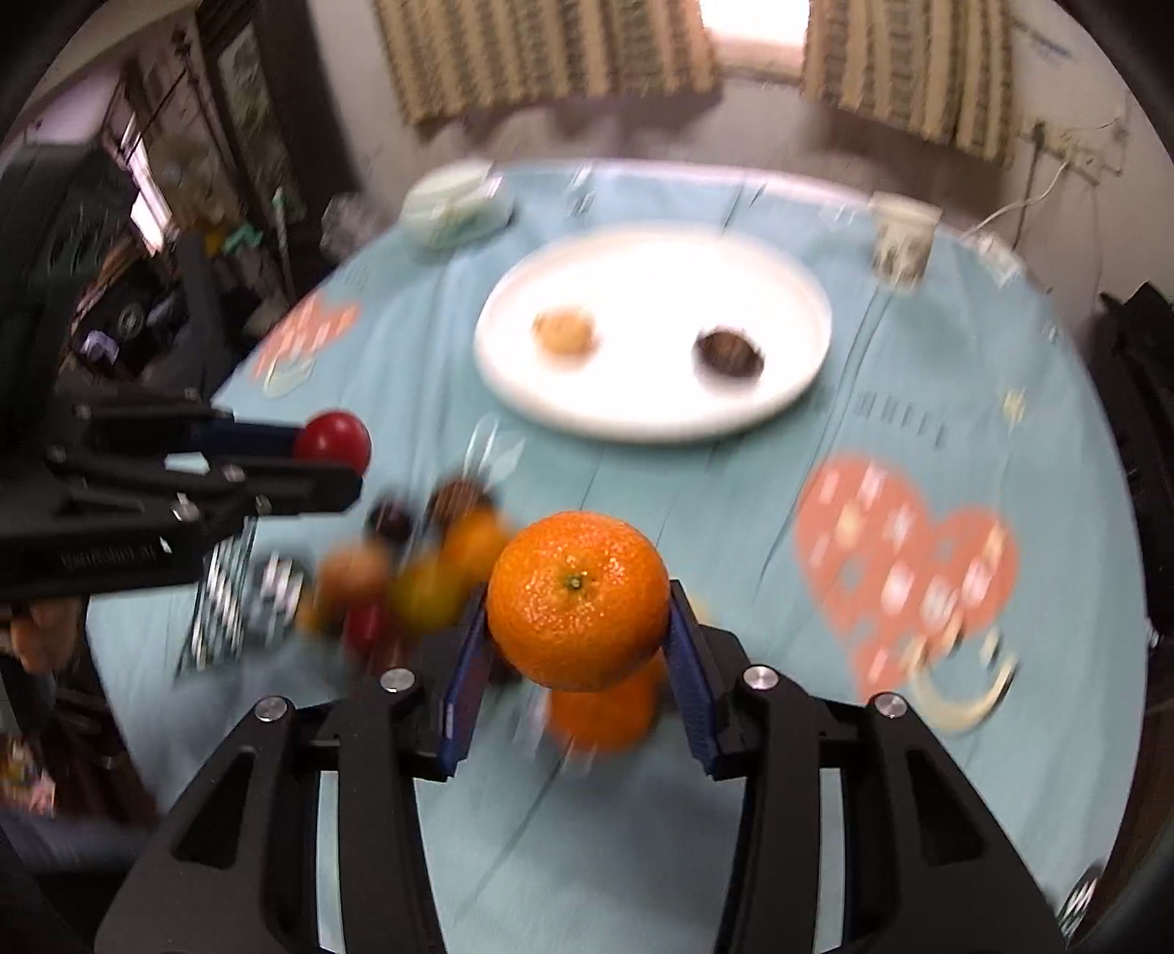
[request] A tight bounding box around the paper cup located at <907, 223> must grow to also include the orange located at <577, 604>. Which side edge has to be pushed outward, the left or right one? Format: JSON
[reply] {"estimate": "left"}
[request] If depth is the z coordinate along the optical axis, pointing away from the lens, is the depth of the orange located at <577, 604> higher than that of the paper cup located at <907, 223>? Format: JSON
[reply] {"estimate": "no"}
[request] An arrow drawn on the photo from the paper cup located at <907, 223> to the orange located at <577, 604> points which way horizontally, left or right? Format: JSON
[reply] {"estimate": "left"}
